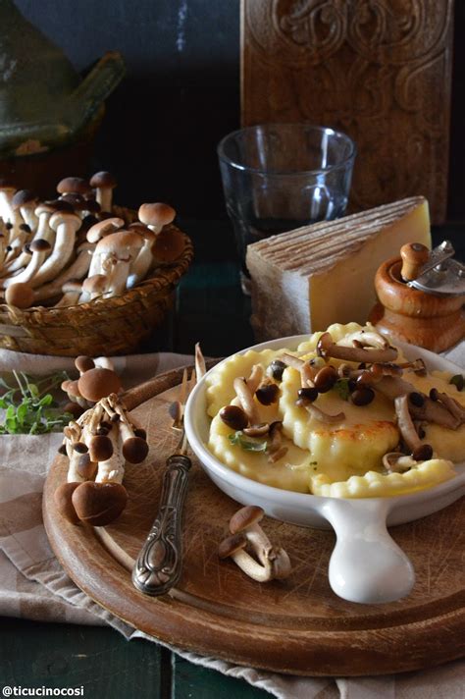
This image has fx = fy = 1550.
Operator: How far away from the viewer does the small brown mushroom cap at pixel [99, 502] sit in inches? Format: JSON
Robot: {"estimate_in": 33.5}
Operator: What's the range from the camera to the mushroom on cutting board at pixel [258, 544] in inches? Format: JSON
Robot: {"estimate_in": 32.8}
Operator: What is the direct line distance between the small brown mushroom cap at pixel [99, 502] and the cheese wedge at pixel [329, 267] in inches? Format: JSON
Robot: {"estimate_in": 11.2}
